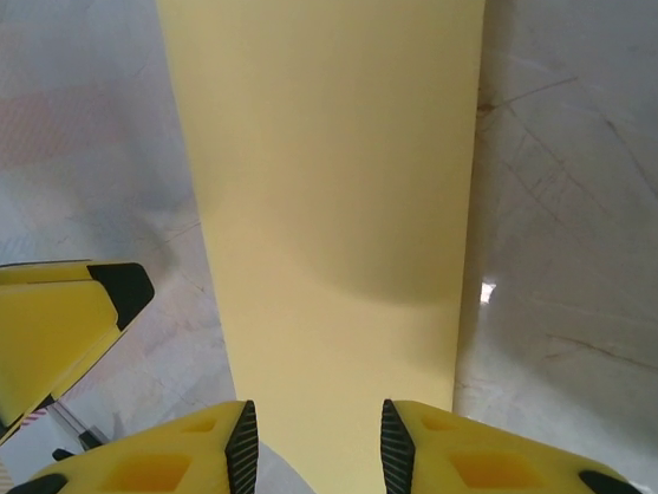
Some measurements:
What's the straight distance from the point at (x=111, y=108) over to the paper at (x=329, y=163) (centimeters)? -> 10.7 cm
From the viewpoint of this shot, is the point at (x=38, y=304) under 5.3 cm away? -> nope
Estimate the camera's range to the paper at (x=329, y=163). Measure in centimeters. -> 10.9 cm
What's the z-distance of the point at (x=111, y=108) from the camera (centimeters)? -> 17.0 cm
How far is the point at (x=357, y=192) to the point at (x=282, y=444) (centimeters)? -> 12.3 cm
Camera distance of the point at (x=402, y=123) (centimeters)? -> 9.2 cm
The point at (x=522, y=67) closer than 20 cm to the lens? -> yep
